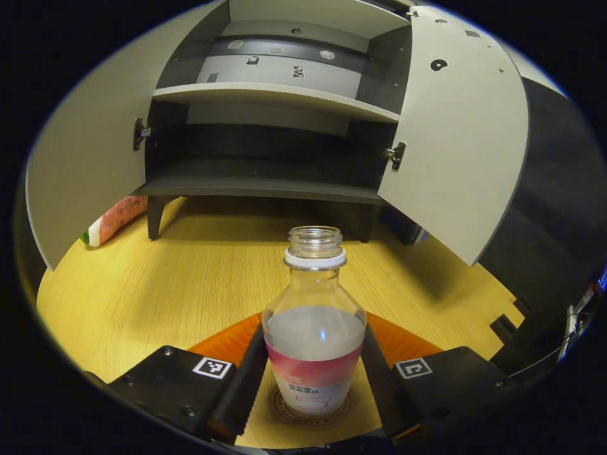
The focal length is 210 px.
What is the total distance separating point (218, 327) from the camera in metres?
0.192

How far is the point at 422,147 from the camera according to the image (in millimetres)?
248

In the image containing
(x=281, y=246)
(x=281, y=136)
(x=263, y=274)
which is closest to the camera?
(x=263, y=274)

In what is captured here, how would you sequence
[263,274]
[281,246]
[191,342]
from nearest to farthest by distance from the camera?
[191,342] < [263,274] < [281,246]

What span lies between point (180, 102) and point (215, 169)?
0.214 meters

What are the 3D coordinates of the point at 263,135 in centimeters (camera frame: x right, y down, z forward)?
(-10.8, -27.3, 47.3)

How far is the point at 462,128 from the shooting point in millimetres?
173

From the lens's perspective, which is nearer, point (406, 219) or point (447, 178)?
point (447, 178)

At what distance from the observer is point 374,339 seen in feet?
0.321

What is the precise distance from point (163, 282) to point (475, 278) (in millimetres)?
615

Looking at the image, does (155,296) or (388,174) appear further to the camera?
(388,174)

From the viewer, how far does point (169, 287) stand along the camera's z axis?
22.5cm

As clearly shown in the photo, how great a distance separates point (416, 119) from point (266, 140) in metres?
0.371

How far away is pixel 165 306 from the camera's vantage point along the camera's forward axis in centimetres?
19.6

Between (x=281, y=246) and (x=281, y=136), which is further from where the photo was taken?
(x=281, y=136)

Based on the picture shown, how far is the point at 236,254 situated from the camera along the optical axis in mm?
316

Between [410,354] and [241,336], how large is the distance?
98mm

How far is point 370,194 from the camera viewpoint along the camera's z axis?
13.76 inches

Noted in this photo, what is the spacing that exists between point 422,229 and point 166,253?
50.9cm

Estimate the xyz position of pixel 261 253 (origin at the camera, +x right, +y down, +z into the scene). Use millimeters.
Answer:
(-70, 48, 328)

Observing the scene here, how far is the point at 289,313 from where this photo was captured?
0.097m

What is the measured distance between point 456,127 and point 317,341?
31.1 centimetres

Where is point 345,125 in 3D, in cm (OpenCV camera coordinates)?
(11.4, -32.6, 49.3)
